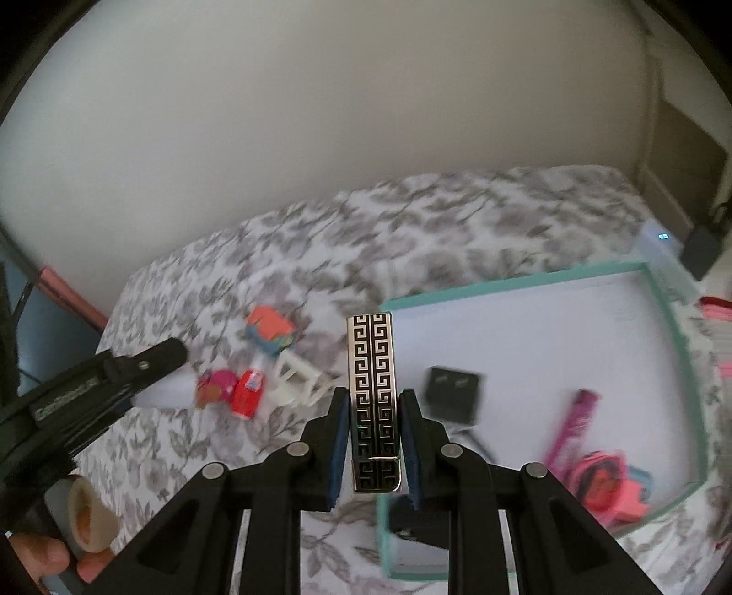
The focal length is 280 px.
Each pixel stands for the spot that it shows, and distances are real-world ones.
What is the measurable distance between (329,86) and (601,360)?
47.5 cm

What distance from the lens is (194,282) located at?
44.8cm

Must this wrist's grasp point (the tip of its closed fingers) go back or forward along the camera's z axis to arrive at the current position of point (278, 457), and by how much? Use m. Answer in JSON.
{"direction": "back", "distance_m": 0.056}

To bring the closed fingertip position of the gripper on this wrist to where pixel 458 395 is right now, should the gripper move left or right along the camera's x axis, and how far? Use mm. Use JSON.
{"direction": "right", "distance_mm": 57}

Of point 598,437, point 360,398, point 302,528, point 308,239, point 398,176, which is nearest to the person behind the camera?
point 360,398

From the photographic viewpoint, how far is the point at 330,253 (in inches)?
13.87

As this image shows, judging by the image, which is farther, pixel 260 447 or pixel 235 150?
pixel 235 150

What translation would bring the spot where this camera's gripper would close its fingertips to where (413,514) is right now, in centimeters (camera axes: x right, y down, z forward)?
(2.8, 9.6, 3.1)

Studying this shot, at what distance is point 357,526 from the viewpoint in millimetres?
189

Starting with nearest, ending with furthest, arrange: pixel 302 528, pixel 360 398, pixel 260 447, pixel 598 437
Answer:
1. pixel 360 398
2. pixel 598 437
3. pixel 302 528
4. pixel 260 447

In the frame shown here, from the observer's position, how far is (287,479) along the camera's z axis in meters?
0.065

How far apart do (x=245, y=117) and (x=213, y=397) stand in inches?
16.77

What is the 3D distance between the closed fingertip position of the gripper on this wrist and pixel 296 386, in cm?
14.0

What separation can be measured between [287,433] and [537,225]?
0.355 metres

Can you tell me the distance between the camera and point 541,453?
6.76 inches

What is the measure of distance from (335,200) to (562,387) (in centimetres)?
39.8

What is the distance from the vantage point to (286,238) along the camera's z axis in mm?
407

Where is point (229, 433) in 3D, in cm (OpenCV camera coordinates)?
(-15.7, 12.4, 26.8)

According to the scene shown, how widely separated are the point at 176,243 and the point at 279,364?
0.583 metres

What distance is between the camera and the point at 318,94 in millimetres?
310

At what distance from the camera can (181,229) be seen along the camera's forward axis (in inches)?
21.51

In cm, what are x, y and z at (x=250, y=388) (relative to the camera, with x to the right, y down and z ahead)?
(-12.6, 6.8, 26.9)

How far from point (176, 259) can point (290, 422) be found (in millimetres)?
533

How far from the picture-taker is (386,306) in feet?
0.821

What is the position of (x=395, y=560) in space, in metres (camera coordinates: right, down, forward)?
(0.020, 0.188, 0.163)

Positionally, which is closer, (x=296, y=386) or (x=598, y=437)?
(x=598, y=437)

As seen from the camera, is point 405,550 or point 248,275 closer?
point 405,550
